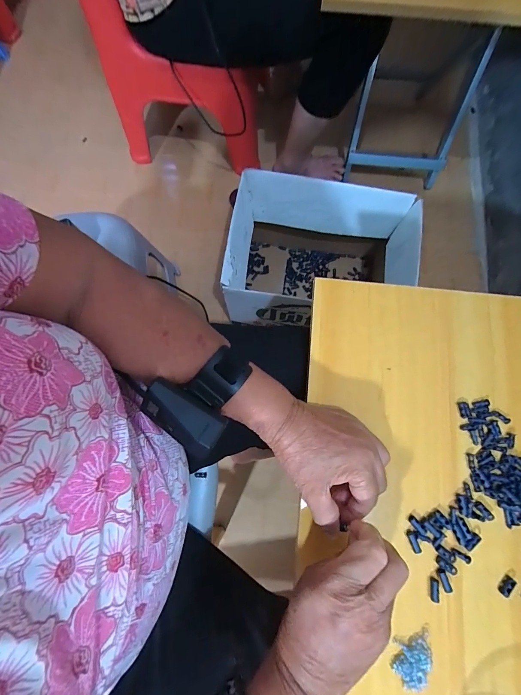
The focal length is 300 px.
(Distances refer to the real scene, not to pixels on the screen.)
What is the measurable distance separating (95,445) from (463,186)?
1241mm

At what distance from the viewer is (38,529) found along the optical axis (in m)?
0.162

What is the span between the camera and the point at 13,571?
15.2cm

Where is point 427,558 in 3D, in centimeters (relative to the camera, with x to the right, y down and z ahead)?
(16.6, 21.0, 30.3)

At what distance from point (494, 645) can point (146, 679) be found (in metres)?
0.340

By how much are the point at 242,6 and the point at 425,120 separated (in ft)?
2.204

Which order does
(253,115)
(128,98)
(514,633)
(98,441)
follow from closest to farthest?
(98,441), (514,633), (128,98), (253,115)

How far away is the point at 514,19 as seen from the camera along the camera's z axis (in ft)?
1.511

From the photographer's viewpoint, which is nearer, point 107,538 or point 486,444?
point 107,538

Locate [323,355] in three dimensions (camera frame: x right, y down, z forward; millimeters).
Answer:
(72, 9, 348)

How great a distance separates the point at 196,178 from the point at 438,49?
2.525 ft

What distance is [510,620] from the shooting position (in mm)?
292

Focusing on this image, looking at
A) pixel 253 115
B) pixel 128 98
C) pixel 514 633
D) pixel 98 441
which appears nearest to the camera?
pixel 98 441

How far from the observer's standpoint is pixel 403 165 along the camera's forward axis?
0.951 meters

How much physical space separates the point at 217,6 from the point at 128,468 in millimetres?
893

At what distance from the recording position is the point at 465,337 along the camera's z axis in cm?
35.0

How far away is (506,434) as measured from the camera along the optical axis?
327 millimetres

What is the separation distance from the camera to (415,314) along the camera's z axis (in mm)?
356

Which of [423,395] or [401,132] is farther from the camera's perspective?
[401,132]

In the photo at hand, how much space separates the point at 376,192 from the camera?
0.664 m

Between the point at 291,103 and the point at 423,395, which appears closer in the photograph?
the point at 423,395

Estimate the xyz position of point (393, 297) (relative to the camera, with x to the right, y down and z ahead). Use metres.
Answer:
(0.156, -0.058, 0.359)

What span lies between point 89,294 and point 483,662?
1.563ft
